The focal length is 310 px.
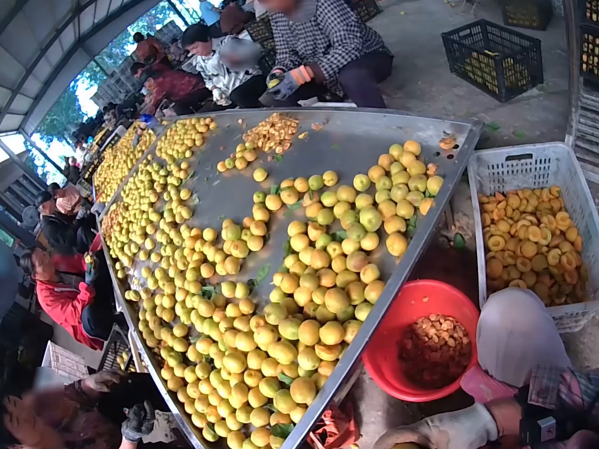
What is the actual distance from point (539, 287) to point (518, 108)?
969 mm

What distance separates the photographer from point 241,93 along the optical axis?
1973 millimetres

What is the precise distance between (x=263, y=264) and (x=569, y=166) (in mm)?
969

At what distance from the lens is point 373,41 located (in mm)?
1197

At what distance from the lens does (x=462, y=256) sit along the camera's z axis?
0.930m

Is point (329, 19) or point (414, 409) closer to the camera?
point (414, 409)

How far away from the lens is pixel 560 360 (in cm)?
31.7

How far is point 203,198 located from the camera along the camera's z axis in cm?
122.1

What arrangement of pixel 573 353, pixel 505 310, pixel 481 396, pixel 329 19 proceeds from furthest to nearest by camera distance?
1. pixel 329 19
2. pixel 573 353
3. pixel 481 396
4. pixel 505 310

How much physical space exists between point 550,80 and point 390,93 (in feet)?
3.085

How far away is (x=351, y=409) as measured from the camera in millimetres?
812

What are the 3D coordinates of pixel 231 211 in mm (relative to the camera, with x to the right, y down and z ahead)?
(-237, -45, 1049)

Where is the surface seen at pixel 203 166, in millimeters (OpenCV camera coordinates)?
(-465, -279, 1401)

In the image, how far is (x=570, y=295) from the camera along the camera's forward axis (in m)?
0.575

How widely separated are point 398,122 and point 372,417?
917 mm

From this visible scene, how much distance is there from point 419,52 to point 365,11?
1.250 m

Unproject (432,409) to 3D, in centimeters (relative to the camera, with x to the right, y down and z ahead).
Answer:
(36.9, 54.3, 70.4)

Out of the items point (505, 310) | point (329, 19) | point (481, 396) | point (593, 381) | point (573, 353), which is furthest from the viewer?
point (329, 19)

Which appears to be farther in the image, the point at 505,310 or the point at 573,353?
the point at 573,353

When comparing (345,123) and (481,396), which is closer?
(481,396)

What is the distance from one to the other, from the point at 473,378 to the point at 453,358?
0.251 meters

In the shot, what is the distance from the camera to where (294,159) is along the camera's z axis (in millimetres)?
1028

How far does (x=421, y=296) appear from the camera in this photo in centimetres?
74.2
